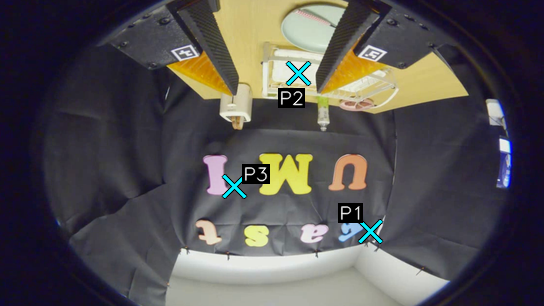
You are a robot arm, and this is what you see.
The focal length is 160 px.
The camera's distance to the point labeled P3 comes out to 101.7 centimetres.
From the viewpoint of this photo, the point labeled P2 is 47.8 centimetres away.
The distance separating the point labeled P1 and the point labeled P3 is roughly 132.5 centimetres.
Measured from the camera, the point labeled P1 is 108.0 centimetres away.
